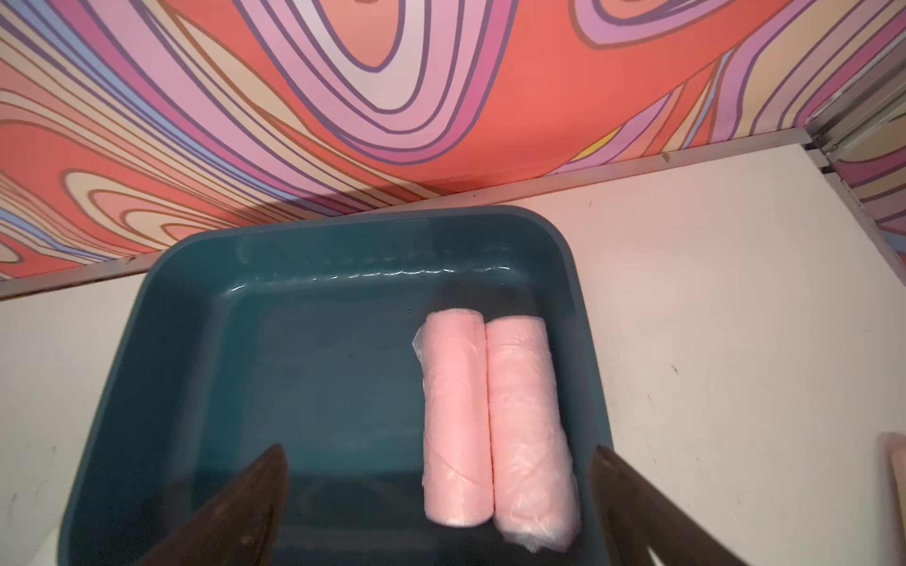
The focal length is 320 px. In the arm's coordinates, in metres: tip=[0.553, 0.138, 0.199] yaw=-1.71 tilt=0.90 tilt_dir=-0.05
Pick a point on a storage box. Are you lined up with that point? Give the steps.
Storage box: at (146, 343)
Where the gripper would land, going straight down: (460, 449)
Offset right in the picture ≈ -0.265 m
Offset up in the picture ≈ 0.073 m
Picture right, in the arm's axes = (cos(yaw), sin(yaw)) = (cos(-1.71), sin(-1.71)) = (-0.139, -0.990)
Picture up, in the arm's axes = (-sin(yaw), cos(yaw)) = (0.990, -0.139)
Move = offset right · picture right + offset up · picture up = -0.265 · (-0.139, -0.990) + 0.073 · (0.990, -0.139) = (0.109, 0.252) m
New position = tip + move = (0.553, 0.138) + (0.109, 0.252) = (0.662, 0.390) m
Length of the move = √(0.109² + 0.252²) = 0.275 m
Lined up (within 0.02 m)? 0.275 ≥ 0.02, so no
